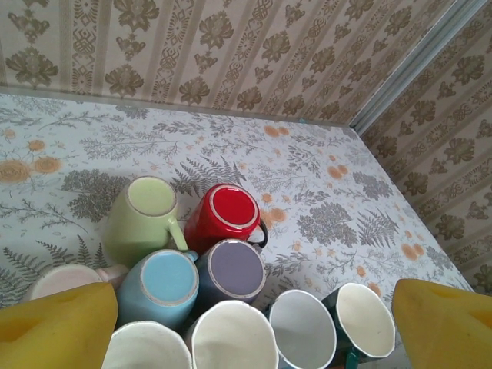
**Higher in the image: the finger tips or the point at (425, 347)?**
the finger tips

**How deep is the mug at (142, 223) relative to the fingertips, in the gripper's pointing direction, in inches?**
around 8 inches

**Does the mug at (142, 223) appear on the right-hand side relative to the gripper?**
no

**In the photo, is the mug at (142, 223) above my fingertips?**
yes

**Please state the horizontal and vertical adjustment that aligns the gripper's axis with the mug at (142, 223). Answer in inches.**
left 5 inches, down 4 inches

